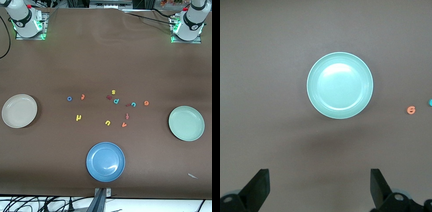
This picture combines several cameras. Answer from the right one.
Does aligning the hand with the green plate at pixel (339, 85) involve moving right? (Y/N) Y
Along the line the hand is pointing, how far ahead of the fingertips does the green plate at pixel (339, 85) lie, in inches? The approach depth from the fingertips to the green plate at pixel (339, 85) is about 14.6 inches.
